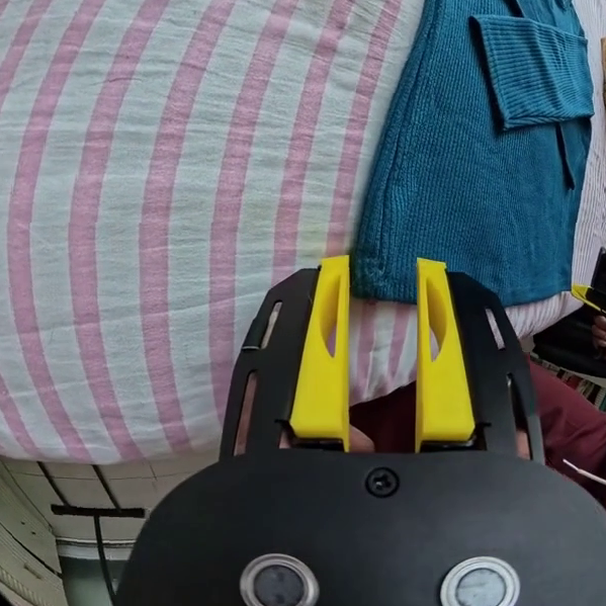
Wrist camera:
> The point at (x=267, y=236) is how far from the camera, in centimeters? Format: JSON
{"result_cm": 17.3}
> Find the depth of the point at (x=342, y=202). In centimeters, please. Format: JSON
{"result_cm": 19.0}
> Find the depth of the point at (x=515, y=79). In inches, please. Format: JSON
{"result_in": 8.0}
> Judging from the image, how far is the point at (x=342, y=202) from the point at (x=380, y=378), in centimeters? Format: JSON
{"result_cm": 17.1}
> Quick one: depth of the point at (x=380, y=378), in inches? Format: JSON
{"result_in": 10.5}
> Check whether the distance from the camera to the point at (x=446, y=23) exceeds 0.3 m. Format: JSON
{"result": false}
